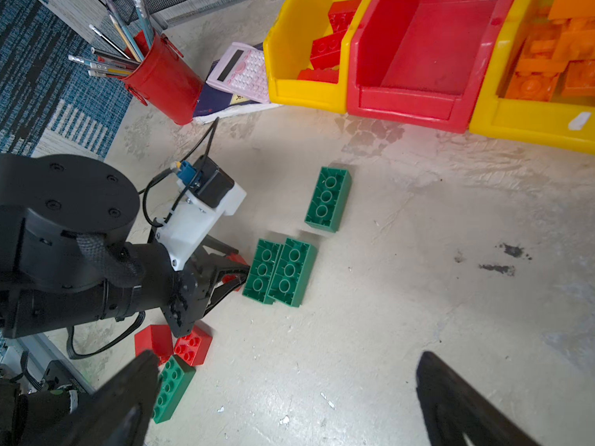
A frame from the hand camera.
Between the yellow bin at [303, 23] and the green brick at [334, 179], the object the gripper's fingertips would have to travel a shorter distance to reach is the green brick.
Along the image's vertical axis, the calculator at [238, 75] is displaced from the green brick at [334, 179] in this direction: up.
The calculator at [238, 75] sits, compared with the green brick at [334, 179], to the left in the photo.
